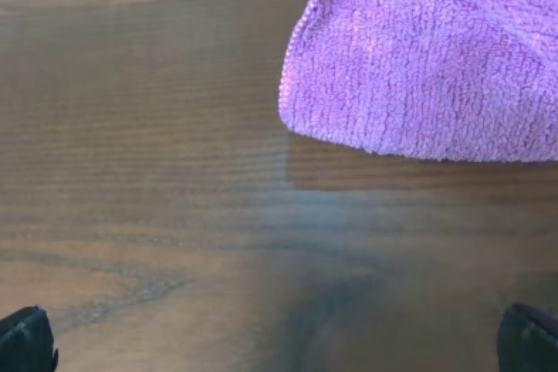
Would you say the purple cloth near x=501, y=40 is less than 6 cm from the gripper's fingertips? Yes or no?
No
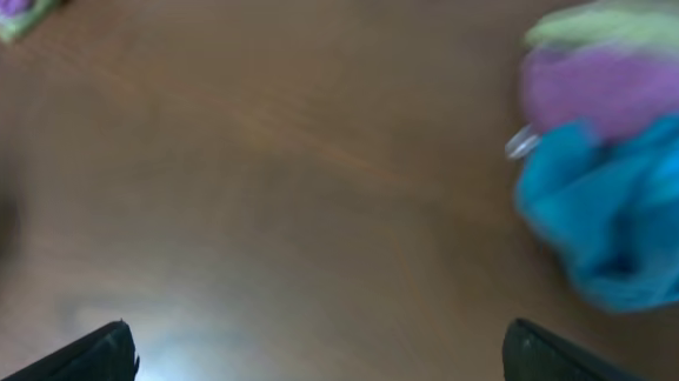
Would you say the purple cloth near x=600, y=84 is less than 83 cm from the gripper's fingertips? Yes or no?
Yes
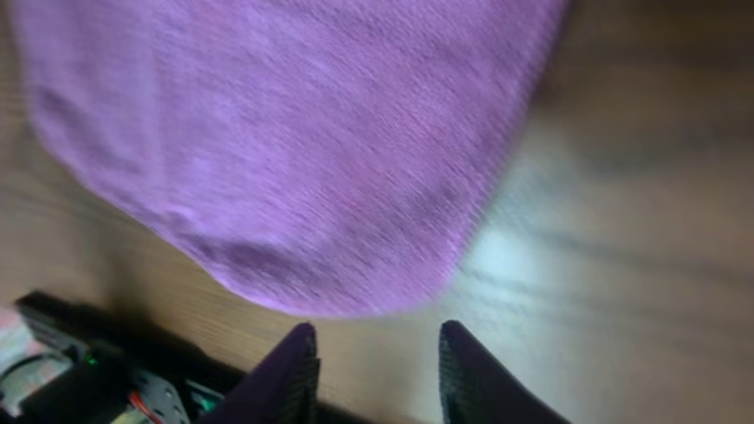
Would you say the purple cloth near x=289, y=127 is less than 20 cm from the gripper's fingertips? Yes or no?
Yes
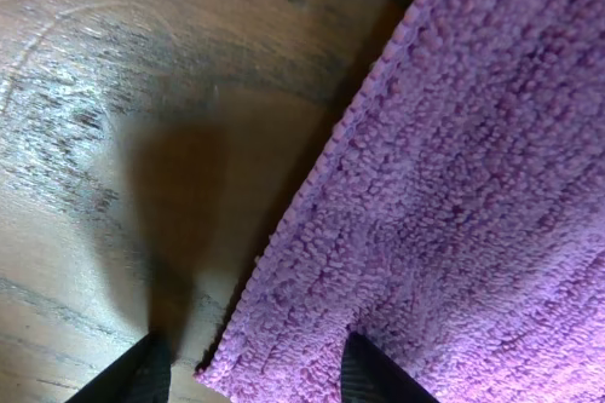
Would you say the purple cloth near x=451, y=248 is less than 7 cm from the gripper's fingertips? Yes or no?
Yes
